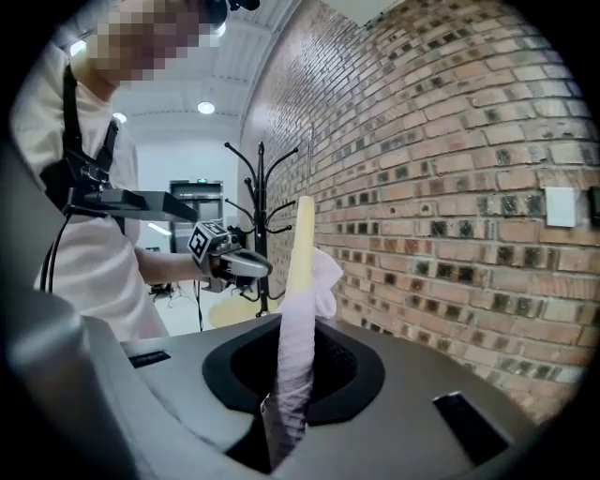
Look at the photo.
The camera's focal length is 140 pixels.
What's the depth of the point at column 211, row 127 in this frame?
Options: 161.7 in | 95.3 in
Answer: 161.7 in
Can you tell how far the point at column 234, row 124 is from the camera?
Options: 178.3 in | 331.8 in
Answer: 178.3 in
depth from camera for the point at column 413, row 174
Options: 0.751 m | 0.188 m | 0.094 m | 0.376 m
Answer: 0.376 m
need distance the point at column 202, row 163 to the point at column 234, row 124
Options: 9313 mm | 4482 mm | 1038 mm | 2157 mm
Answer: 2157 mm
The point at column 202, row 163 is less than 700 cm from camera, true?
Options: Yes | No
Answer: Yes
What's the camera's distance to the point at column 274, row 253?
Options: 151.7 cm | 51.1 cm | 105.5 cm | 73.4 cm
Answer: 151.7 cm
